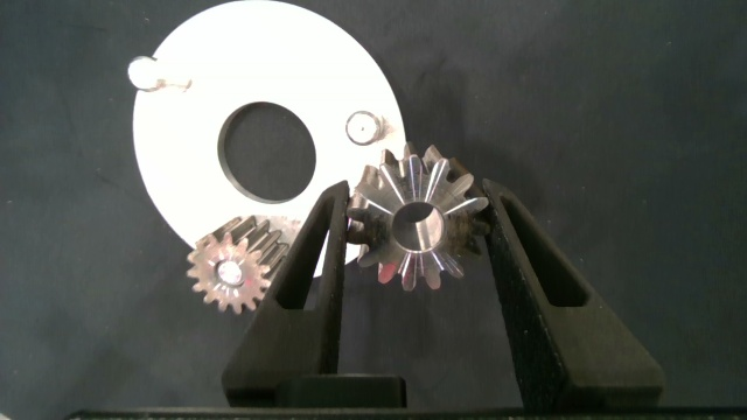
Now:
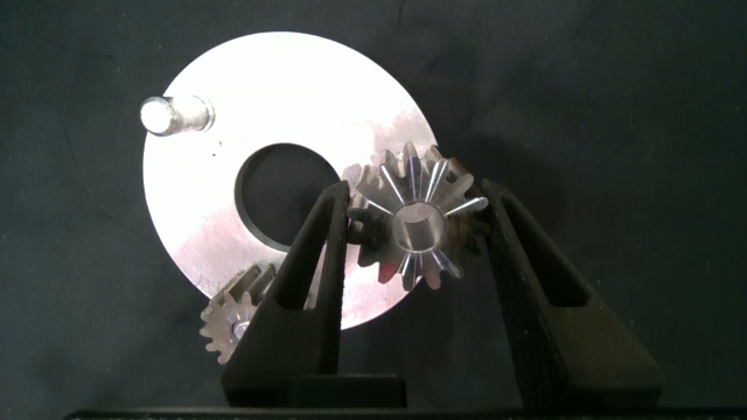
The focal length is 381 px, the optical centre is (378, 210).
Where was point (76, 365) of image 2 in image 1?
[77, 325]
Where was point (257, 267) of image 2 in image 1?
[239, 218]
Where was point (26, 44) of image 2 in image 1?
[26, 20]
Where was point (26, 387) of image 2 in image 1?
[31, 348]
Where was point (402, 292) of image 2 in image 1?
hidden
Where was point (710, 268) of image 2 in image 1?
[647, 204]
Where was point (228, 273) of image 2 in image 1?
[214, 226]
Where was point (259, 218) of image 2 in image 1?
[241, 174]
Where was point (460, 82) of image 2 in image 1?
[414, 40]
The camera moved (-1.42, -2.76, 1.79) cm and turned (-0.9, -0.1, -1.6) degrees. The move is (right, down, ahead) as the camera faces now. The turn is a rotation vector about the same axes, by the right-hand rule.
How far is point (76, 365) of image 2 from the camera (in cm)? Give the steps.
Same point in image 1: (77, 325)
Lens distortion: small
Without the rotation = (77, 325) rotated by (0.9, 0.1, 1.6) degrees = (76, 310)
Parallax in y = 310 - 365 = -55 px
Pixels from centre = 310 - 210 = 100 px
Depth = (focal length * move down - pixels from centre * move ahead) / parallax = (381 * (-2.76) - 100 * 1.79) / (-55) = (-1051.56 - 179) / (-55) = -1230.56 / (-55) = 22.4 cm
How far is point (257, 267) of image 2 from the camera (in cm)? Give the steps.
Same point in image 1: (239, 218)
Lens distortion: small
Without the rotation = (239, 218) rotated by (0.9, 0.1, 1.6) degrees = (240, 208)
Parallax in y = 208 - 267 = -59 px
Pixels from centre = 208 - 210 = -2 px
Depth = (focal length * move down - pixels from centre * move ahead) / parallax = (381 * (-2.76) - (-2) * 1.79) / (-59) = (-1051.56 - (-3.58)) / (-59) = -1047.98 / (-59) = 17.8 cm
